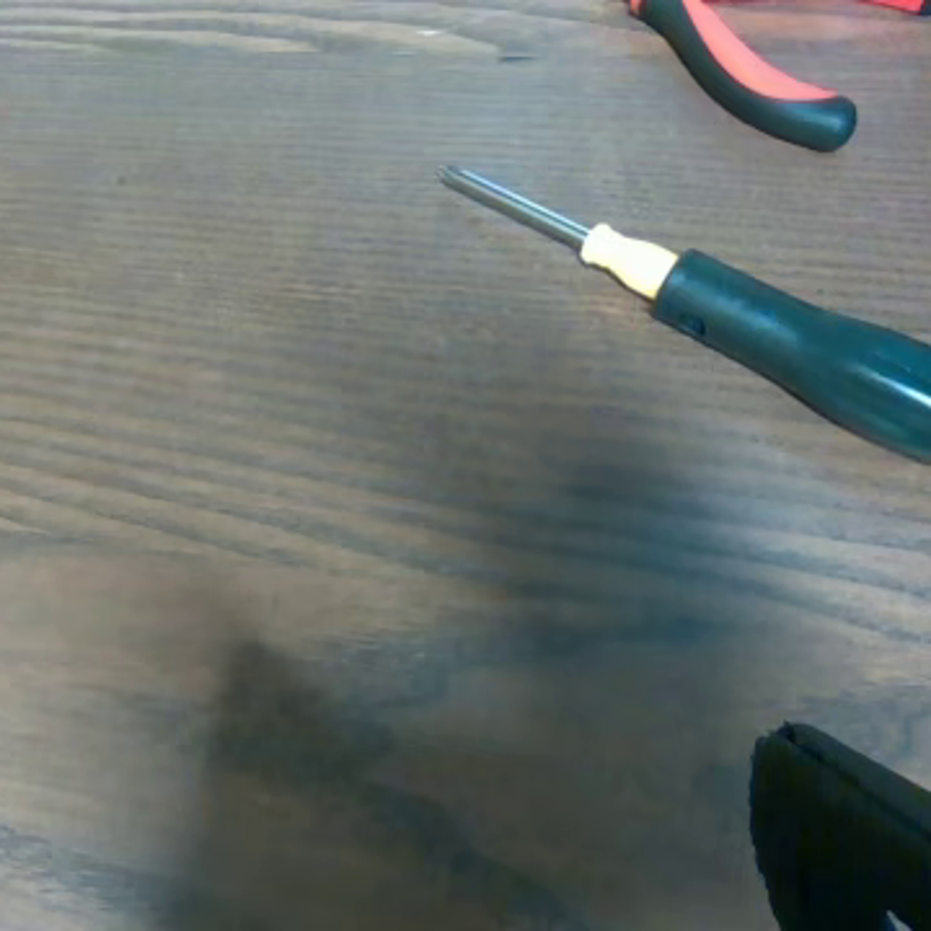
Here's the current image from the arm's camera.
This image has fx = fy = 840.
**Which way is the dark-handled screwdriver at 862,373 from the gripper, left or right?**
right

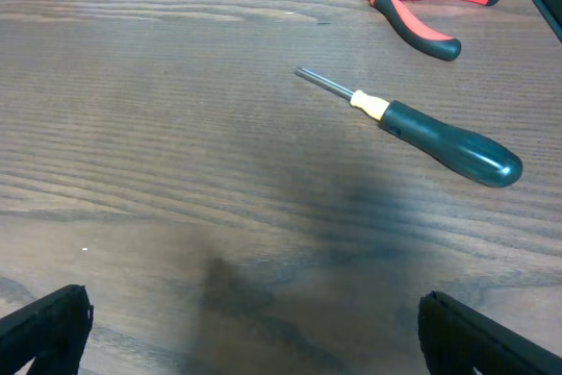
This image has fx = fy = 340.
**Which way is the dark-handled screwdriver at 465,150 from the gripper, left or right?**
right

